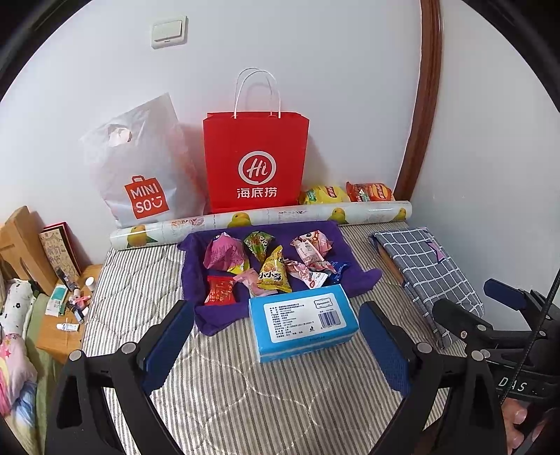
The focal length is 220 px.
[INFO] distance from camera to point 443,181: 21.8 inches
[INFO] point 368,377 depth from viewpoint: 10.9 inches
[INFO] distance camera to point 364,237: 21.9 inches
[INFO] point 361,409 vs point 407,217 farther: Point 407,217
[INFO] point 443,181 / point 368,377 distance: 26.3 inches
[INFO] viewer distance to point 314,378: 10.9 inches
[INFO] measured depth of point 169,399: 8.9 inches
